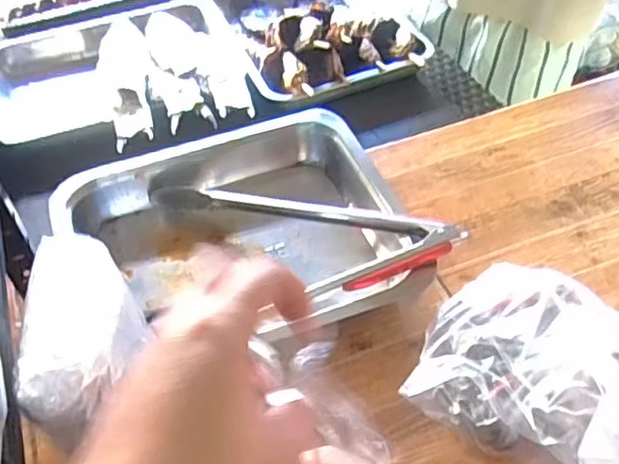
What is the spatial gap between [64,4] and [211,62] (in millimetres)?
424

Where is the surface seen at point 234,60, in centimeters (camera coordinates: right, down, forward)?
(-12.5, -28.4, 102.9)

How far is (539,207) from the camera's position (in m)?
0.706

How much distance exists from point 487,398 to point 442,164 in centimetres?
34.5

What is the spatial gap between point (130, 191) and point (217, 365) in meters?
0.520

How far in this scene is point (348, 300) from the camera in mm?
574

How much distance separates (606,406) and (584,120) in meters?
0.502

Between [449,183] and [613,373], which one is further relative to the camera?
[449,183]

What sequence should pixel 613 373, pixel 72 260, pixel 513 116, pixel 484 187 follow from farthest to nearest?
pixel 513 116 → pixel 484 187 → pixel 613 373 → pixel 72 260

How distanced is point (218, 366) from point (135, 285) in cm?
45.4

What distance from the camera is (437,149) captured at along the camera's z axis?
778mm

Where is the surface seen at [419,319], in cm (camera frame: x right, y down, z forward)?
(10.4, 8.3, 59.8)

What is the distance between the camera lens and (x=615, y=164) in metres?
0.757

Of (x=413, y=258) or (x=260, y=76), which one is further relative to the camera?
(x=260, y=76)

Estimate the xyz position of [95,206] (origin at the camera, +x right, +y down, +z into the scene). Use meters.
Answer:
(-0.233, -0.028, 0.667)

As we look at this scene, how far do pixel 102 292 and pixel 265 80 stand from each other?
689 millimetres

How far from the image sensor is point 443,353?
51.9 centimetres

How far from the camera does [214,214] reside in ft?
2.273

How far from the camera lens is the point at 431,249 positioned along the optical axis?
56.7cm

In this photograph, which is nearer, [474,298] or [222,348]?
[222,348]

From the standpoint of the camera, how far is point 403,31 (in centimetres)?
105.0

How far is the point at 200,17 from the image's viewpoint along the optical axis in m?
1.169

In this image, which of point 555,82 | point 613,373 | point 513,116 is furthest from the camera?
point 555,82
